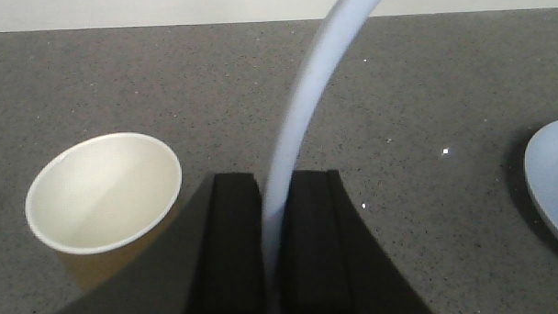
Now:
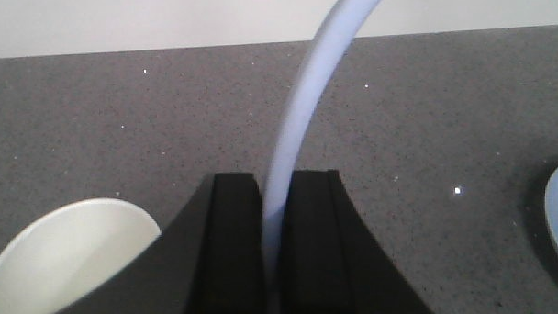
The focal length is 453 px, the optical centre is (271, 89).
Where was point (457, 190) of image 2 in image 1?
[445, 151]
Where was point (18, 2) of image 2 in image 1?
out of view
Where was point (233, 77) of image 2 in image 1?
[239, 51]
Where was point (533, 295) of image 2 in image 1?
[511, 239]
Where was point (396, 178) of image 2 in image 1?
[389, 140]
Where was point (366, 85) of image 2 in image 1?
[365, 60]
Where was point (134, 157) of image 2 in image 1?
[147, 118]
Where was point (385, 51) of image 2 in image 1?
[383, 30]
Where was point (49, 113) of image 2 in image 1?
[68, 79]
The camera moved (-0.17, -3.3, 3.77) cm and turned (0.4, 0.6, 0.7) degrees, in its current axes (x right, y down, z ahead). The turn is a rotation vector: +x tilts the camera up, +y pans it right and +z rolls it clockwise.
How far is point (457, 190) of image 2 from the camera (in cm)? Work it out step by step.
Match in image 1: (445, 151)
Lens distortion: small
With the camera's turn undone = (445, 151) rotated by (-0.4, -0.6, -0.7) degrees = (441, 152)
Parallax in y = 152 - 190 = -38 px
Pixels from centre = 152 - 89 = 63 px
Depth = (focal length * move down - pixels from centre * move ahead) / parallax = (453 * (-3.3) - 63 * 3.77) / (-38) = (-1494.9 - 237.51) / (-38) = -1732.41 / (-38) = 45.6 cm
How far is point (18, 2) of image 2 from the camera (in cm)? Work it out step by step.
Match in image 1: out of view, so can't triangulate
Estimated depth ≈ 58.6 cm
